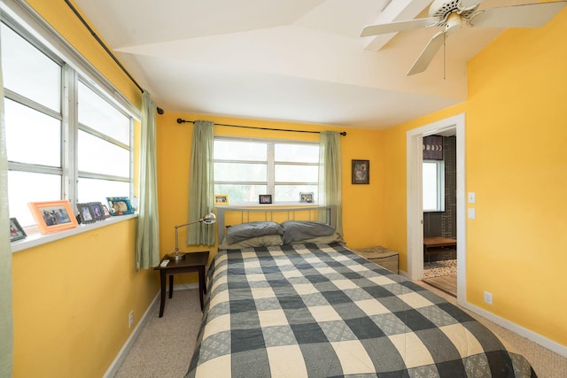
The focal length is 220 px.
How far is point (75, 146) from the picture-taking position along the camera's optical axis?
1414 millimetres

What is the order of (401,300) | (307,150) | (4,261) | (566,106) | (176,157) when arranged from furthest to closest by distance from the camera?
(307,150) > (176,157) > (566,106) > (401,300) > (4,261)

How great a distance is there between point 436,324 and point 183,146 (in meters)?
3.20

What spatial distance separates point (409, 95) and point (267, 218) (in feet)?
7.79

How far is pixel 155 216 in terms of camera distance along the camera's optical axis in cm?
227

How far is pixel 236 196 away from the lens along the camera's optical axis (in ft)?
11.0

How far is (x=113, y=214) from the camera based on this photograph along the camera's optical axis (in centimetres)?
187

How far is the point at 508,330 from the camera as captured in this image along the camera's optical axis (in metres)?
2.17

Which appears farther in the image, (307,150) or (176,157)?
(307,150)

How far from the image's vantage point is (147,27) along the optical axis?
5.28ft

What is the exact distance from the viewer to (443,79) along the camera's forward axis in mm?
2469

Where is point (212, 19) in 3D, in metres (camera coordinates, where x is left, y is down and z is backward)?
(0.55, -1.29, -1.69)

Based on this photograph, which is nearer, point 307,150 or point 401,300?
point 401,300

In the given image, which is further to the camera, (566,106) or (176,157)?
(176,157)

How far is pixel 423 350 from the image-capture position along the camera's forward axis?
1069 mm

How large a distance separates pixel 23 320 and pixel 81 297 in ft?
1.34

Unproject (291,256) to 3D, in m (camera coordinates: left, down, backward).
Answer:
(-0.10, 0.77, -2.52)

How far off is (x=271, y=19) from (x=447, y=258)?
5091 mm

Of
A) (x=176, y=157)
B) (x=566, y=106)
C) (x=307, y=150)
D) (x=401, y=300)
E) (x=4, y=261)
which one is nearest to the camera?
(x=4, y=261)

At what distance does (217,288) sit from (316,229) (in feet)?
5.28

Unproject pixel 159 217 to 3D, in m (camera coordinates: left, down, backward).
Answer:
(1.67, 0.38, -2.98)

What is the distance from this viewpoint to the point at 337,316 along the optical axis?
134 cm

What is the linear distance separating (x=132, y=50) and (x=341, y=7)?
5.61 feet
